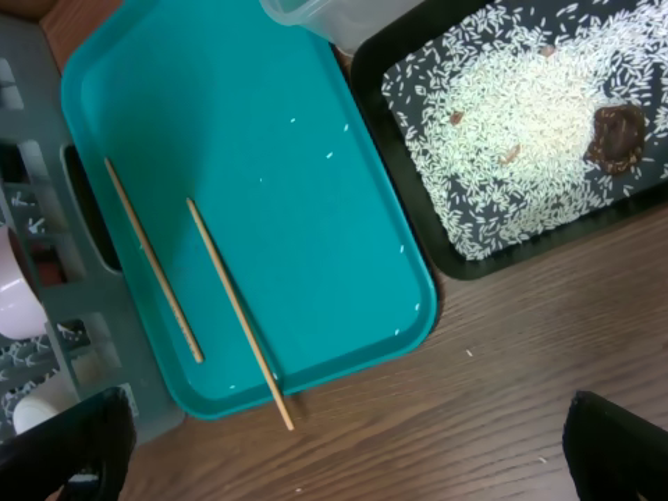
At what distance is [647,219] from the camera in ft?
0.960

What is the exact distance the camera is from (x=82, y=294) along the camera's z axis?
1.442 feet

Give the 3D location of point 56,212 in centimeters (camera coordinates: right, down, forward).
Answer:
(-27.3, -3.8, 45.1)

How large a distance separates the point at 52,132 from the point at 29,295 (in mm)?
184

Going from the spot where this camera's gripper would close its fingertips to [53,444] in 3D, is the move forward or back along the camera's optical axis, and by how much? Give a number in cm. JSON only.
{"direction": "back", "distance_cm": 2.3}

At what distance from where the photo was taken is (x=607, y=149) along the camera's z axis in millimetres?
295

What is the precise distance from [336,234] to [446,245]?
94mm

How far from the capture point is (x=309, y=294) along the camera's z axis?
15.87 inches

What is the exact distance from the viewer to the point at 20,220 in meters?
0.422

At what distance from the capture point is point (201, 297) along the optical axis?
1.494 feet

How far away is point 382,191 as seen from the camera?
36.5 cm

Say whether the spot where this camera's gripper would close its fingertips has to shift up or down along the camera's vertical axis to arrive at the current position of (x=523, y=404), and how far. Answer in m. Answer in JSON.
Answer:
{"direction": "down", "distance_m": 0.082}

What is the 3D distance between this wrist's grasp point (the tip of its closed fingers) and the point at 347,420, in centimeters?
33.2

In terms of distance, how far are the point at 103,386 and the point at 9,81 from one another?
0.323m

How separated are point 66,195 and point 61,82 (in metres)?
0.129

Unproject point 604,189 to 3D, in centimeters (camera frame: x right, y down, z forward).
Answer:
(18.4, -4.1, 29.9)

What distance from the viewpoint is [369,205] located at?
371 mm

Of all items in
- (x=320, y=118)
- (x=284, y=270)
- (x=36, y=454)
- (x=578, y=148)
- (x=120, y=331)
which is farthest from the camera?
(x=120, y=331)

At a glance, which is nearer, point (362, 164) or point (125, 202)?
point (362, 164)

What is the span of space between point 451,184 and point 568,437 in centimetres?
26.7

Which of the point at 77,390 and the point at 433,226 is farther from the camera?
the point at 77,390

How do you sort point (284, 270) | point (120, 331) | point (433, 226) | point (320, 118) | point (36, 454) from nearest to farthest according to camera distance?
point (36, 454)
point (433, 226)
point (320, 118)
point (284, 270)
point (120, 331)

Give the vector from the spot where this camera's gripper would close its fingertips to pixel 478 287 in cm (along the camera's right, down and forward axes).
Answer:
(10.8, -0.6, 24.9)

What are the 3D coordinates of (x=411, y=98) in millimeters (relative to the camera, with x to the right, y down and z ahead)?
(60, -118, 349)

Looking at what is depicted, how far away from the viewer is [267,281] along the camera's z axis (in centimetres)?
42.0

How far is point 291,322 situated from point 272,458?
0.144 m

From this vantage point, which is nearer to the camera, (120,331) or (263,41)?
(263,41)
